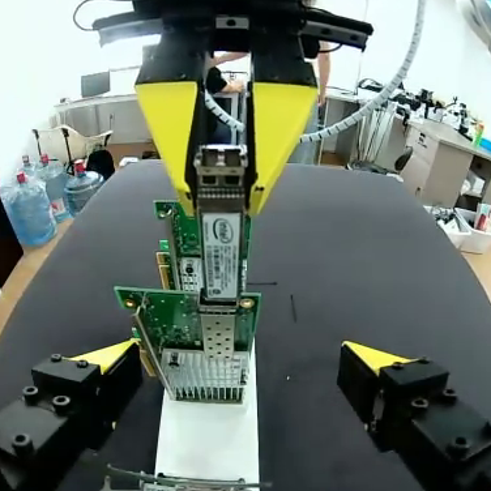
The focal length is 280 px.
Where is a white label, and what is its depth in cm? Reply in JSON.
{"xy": [221, 226], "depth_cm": 9.9}
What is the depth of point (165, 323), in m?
0.128
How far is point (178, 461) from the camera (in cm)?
15.9
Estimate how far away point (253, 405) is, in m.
0.204
